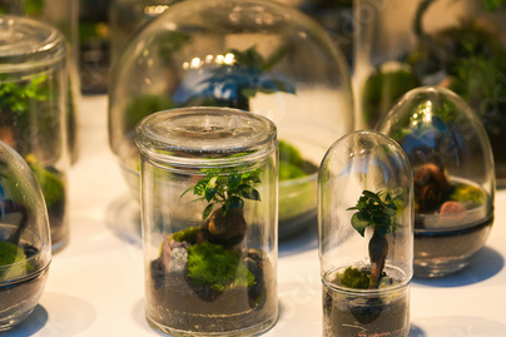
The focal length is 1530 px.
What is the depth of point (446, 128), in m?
1.23
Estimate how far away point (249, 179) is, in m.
1.14
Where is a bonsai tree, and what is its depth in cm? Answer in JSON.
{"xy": [15, 122], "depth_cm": 128.5}
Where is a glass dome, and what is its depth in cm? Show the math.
Pixel: (243, 80)
Edge pixels: (125, 50), (351, 118)
Size in pixels = sqrt((351 - 125)^2 + (118 - 50)^2) = 236 px
True size: about 20.0 cm
Depth = focal length * true size / size in pixels = 1530 * 20.0 / 236 = 129.7 cm
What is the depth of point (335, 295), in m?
1.12
